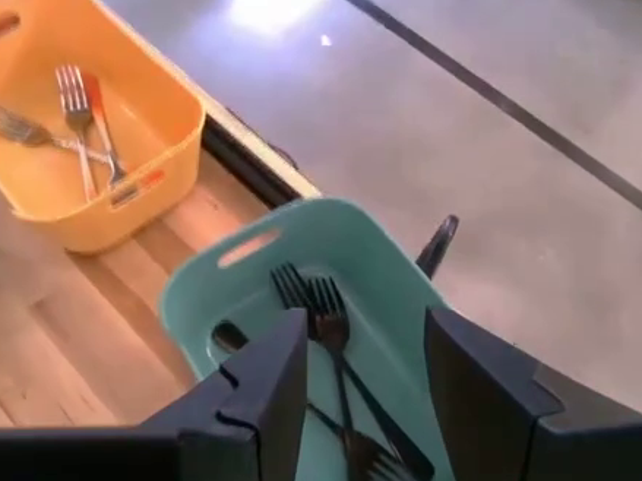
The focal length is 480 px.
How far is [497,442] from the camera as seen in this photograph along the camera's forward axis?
6.9cm

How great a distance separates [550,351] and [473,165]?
0.64 metres

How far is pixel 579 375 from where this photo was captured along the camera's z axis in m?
1.29

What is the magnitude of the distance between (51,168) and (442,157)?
1386mm

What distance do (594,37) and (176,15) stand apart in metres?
1.74

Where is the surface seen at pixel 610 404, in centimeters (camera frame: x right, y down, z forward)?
(3.8, 2.2, 6.2)

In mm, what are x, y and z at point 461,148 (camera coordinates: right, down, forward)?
(483, -317, 1629)

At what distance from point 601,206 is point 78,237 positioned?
168.9 centimetres

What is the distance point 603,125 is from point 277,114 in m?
1.23

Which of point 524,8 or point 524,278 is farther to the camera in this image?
point 524,8

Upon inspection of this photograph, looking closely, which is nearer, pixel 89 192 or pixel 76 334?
pixel 76 334

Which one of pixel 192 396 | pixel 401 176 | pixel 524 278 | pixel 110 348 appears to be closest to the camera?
pixel 192 396

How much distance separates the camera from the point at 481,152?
1633mm

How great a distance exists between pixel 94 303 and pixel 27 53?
0.755 feet

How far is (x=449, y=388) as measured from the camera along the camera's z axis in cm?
8.7

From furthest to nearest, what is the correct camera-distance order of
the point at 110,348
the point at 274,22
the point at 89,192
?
1. the point at 274,22
2. the point at 89,192
3. the point at 110,348

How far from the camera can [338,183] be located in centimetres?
149.9

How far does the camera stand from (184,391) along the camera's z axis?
321mm

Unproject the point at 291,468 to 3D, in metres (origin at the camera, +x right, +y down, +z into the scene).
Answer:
(-0.005, 0.039, 0.081)

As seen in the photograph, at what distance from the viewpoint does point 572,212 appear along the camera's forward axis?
1.56 m

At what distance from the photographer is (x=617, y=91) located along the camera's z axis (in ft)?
6.18

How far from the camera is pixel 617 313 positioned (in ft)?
4.59

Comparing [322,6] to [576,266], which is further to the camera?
[322,6]
